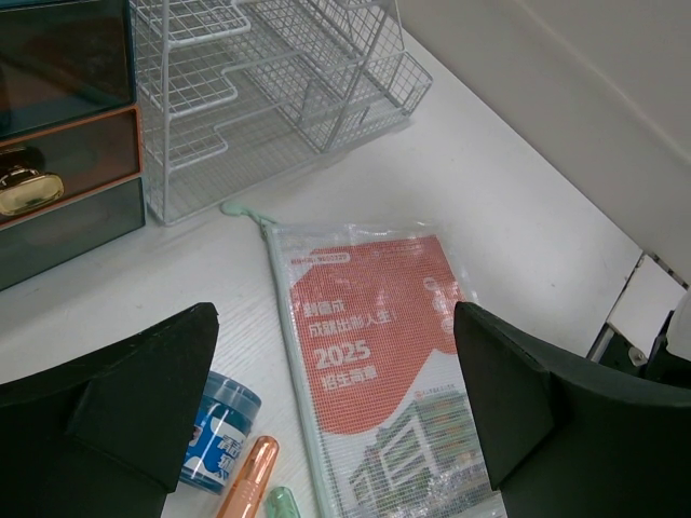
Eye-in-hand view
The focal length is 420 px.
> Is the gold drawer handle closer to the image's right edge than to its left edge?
No
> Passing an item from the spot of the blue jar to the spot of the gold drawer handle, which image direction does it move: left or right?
Left
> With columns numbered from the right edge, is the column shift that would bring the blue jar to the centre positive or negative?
Negative
